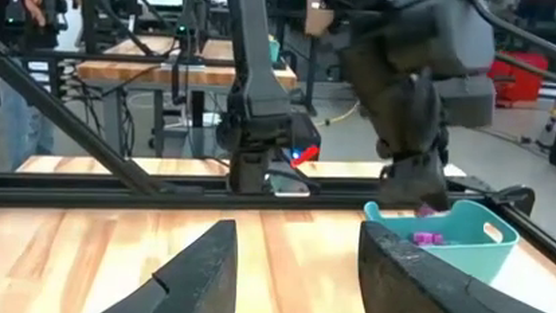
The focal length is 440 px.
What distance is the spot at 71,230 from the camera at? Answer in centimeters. 52.8 cm.
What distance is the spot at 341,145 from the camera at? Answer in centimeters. 342.5 cm.
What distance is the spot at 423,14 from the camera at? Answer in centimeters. 33.6 cm.
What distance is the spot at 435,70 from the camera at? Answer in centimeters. 34.9 cm.
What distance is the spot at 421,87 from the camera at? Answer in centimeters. 39.0 cm.
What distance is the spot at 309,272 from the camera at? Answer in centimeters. 48.2 cm.
